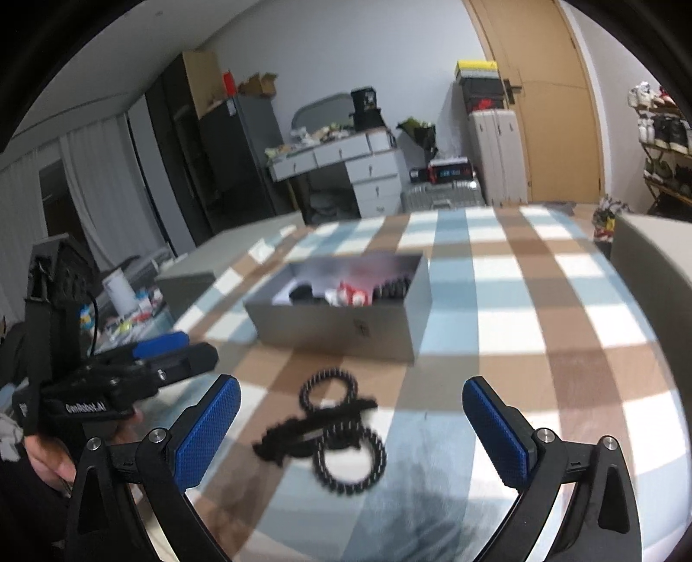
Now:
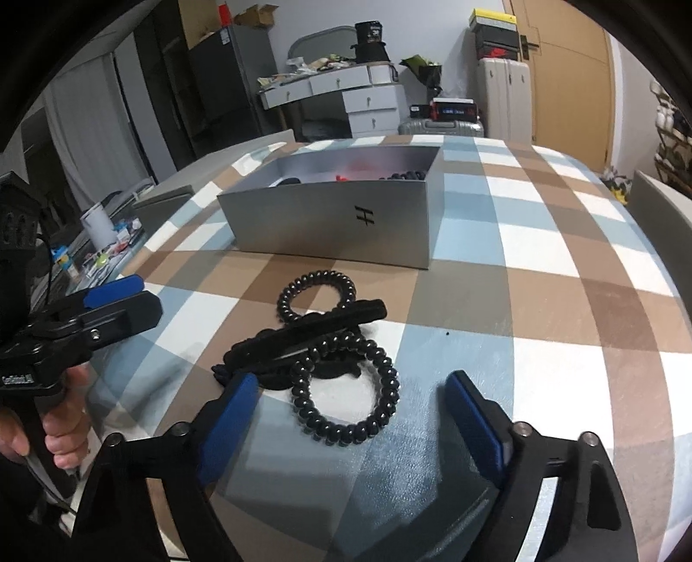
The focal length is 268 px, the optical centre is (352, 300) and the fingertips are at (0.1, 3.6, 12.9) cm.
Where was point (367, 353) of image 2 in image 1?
[364, 436]
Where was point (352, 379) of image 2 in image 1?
[355, 451]
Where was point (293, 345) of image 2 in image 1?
[312, 429]
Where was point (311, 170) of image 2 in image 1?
[319, 272]
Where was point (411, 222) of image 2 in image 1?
[397, 331]
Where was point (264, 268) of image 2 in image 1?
[285, 363]
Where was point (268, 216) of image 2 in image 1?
[286, 324]
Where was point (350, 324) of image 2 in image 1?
[353, 413]
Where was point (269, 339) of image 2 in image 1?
[295, 425]
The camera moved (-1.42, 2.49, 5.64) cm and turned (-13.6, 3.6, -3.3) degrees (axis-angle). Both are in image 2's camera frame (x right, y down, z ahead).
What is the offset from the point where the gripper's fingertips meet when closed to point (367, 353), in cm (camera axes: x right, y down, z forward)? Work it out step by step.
Same point in image 1: (364, 436)
Lens distortion: small
Corrected for the turn = (364, 436) rotated by (13.6, -3.6, 3.3) degrees = (341, 363)
Shift in x = 341 - 367 = -26 px
Pixels from centre = 341 - 352 = -11 px
Depth = (focal length * move right - pixels from centre * move ahead) / shift = (268 * (-1.42) - (-11) * 5.64) / (-26) = (-380.56 - (-62.04)) / (-26) = -318.52 / (-26) = 12.3 cm
Right of the camera = (x - centre x) * depth / focal length = (367 - 352) * 12.3 / 268 = 0.7 cm
Down from the camera = (y - centre y) * depth / focal length = (353 - 300) * 12.3 / 268 = 2.4 cm
Offset = (right, down, depth) - fingertips = (0.7, 2.4, 12.3) - (0.1, 3.6, 12.9) = (0.6, -1.2, -0.6) cm
Between the fingers? maybe
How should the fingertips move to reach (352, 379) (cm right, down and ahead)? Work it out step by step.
Same point in image 1: (355, 451)
Lens distortion: significant, but it mostly cancels in the depth
Corrected for the turn = (355, 451) rotated by (13.6, -3.6, 3.3) degrees = (332, 376)
Shift in x = 332 - 352 = -20 px
Pixels from centre = 332 - 352 = -20 px
Depth = (focal length * move right - pixels from centre * move ahead) / shift = (268 * (-1.42) - (-20) * 5.64) / (-20) = (-380.56 - (-112.8)) / (-20) = -267.76 / (-20) = 13.4 cm
Right of the camera = (x - centre x) * depth / focal length = (352 - 352) * 13.4 / 268 = 0.0 cm
Down from the camera = (y - centre y) * depth / focal length = (379 - 300) * 13.4 / 268 = 4.0 cm
Offset = (right, down, depth) - fingertips = (0.0, 4.0, 13.4) - (0.1, 3.6, 12.9) = (-0.1, 0.4, 0.5) cm
Between the fingers? yes
